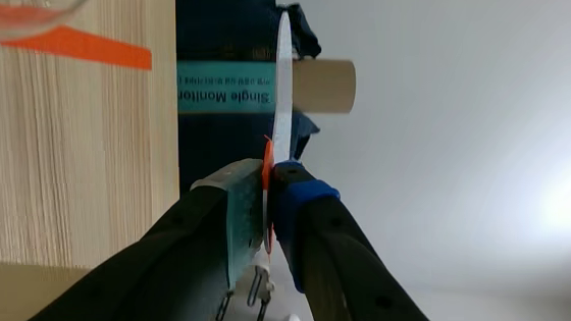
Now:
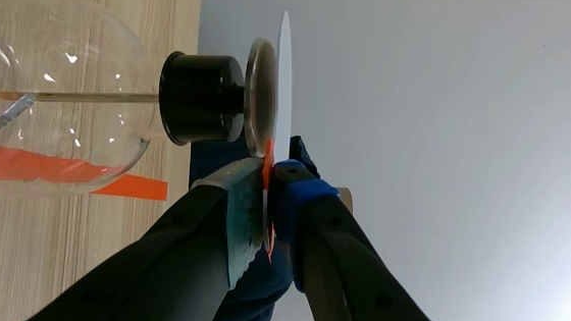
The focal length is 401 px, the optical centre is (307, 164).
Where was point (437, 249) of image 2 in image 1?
[441, 129]
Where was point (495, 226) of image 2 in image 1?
[502, 106]
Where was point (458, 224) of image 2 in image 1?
[465, 104]
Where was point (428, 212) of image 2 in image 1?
[435, 91]
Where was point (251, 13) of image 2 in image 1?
out of view
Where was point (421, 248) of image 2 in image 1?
[425, 128]
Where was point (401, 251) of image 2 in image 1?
[404, 131]
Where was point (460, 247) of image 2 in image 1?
[464, 127]
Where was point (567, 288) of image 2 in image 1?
[566, 168]
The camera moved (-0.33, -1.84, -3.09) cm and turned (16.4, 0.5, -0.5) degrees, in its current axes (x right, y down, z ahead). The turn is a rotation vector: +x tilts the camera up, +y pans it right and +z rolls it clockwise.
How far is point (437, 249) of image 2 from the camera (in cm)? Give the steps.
In image 1: (441, 129)
Lens distortion: small
Without the rotation = (441, 129) rotated by (-16.4, -0.5, 0.5) degrees = (439, 246)
Shift in y = 246 − 249 = -3 px, too small to triangulate
Depth by eye ≈ 126.1 cm
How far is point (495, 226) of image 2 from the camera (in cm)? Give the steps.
In image 1: (502, 106)
Lens distortion: small
Without the rotation = (502, 106) rotated by (-16.4, -0.5, 0.5) degrees = (498, 223)
Shift in x = 498 − 495 = 3 px, too small to triangulate
Depth by eye ≈ 118.3 cm
